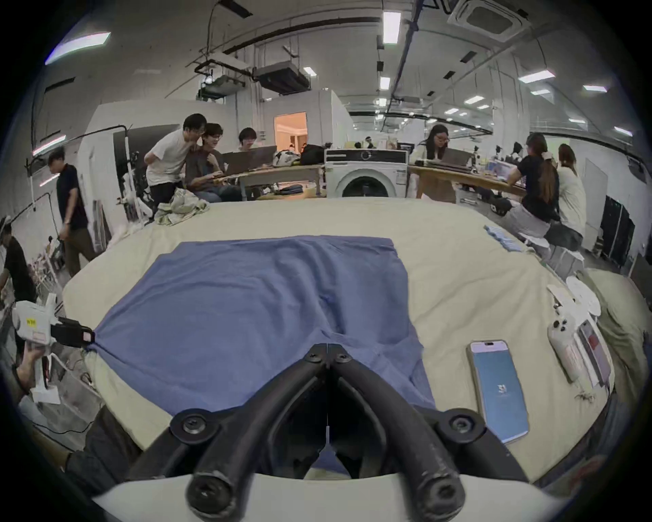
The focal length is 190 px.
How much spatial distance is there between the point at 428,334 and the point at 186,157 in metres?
2.198

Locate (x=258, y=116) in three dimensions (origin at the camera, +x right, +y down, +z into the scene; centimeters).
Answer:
(-215.3, -465.6, 483.6)

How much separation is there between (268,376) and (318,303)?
12.8 cm

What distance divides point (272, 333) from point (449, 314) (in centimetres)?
26.9

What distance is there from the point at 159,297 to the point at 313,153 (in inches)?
54.52

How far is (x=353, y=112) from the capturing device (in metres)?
5.924

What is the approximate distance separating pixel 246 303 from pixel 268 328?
72mm

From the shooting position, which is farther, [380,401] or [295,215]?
[295,215]

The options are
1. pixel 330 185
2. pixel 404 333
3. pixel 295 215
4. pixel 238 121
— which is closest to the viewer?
pixel 404 333

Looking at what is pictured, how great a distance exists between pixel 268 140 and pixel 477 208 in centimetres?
618.3

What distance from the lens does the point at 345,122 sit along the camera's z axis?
6.000 metres

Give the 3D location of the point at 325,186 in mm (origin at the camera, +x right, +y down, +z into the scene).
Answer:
(-3, -608, 1501)

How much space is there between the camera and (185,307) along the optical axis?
287mm

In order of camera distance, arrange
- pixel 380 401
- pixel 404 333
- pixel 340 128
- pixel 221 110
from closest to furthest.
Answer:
pixel 380 401 → pixel 404 333 → pixel 221 110 → pixel 340 128

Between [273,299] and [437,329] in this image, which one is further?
[273,299]

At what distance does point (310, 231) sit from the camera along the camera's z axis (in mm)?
577

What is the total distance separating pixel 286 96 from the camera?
4597 millimetres

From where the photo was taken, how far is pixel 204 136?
4.453 ft

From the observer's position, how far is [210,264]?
0.414 meters

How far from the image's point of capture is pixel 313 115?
192.11 inches

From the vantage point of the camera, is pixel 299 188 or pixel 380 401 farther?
pixel 299 188

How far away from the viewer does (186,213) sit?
2.860 feet

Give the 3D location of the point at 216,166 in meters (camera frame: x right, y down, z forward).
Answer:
(-1.152, -0.996, 1.661)
